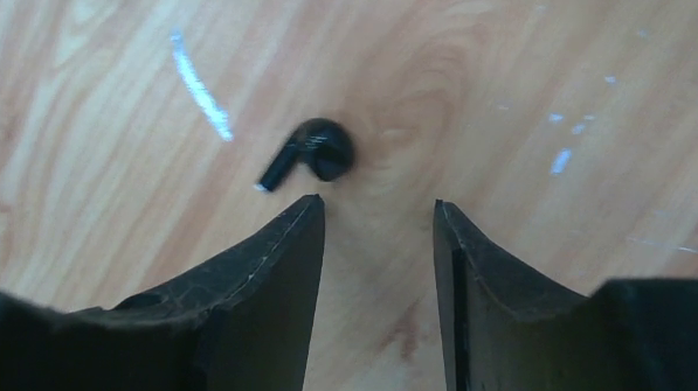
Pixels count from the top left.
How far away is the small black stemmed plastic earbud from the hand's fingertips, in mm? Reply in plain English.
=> roughly 27 millimeters
